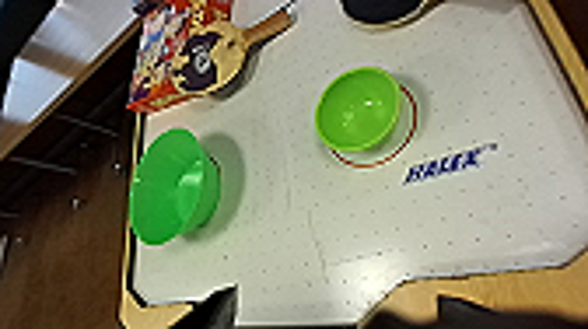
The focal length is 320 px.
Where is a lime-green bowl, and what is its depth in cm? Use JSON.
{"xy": [358, 110], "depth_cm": 43.3}
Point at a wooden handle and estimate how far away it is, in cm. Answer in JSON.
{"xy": [278, 22], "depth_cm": 56.4}
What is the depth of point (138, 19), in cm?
108.6
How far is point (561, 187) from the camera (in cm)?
28.9
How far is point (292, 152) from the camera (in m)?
0.498
